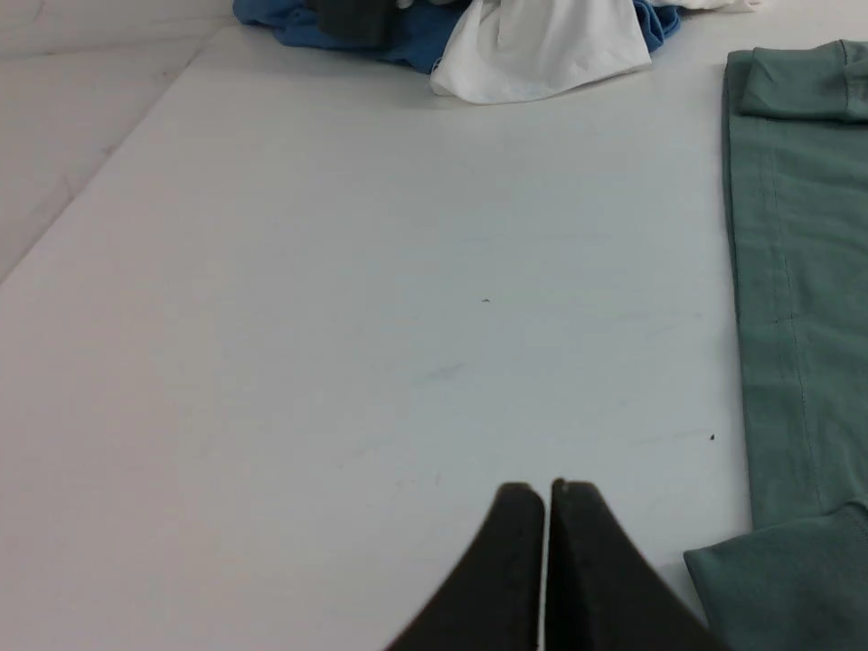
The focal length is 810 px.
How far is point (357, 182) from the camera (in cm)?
48.0
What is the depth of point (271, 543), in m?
0.280
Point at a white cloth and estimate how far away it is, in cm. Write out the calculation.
Pixel: (531, 48)
Edge pixels: (445, 51), (647, 51)
Apparent span = 647 − 445 = 202 px
Physical span ≈ 13.4 cm
Depth = focal length × physical span / apparent span = 810 × 13.4 / 202 = 53.7 cm
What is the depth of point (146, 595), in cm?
27.0
